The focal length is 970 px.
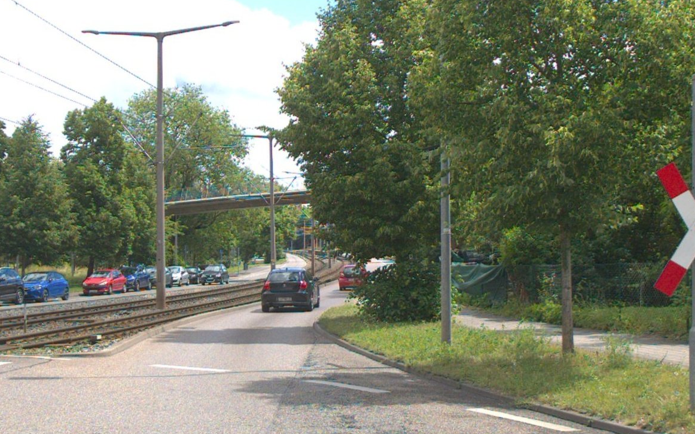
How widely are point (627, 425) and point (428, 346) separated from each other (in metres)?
5.77

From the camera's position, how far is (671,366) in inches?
466

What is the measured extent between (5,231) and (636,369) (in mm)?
46520

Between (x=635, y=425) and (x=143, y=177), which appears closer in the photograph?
(x=635, y=425)

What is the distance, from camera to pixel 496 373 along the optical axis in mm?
12834

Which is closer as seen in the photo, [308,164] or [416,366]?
[416,366]

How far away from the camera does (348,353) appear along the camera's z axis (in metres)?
17.4

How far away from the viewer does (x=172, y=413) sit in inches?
391

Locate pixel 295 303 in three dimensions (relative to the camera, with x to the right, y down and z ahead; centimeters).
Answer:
(-171, 270, 3131)

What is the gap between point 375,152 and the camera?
69.8 ft

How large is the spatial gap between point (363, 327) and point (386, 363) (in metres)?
4.89

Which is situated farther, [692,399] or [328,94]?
[328,94]

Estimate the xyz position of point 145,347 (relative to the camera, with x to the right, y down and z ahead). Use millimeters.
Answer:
(-3926, 2415, 18416)

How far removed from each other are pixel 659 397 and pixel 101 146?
5832 cm

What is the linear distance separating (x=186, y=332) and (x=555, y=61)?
12.5 m

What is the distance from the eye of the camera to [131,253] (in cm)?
6833

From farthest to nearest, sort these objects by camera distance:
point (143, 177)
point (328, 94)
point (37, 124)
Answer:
1. point (143, 177)
2. point (37, 124)
3. point (328, 94)

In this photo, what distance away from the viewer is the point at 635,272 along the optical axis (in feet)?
84.9

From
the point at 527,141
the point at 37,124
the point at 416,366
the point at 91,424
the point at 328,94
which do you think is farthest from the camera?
the point at 37,124

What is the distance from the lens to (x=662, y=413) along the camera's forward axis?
30.7ft

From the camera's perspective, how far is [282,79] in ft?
77.3

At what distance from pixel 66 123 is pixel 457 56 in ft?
179

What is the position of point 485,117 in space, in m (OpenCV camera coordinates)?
(1.95, -1.34, 14.02)
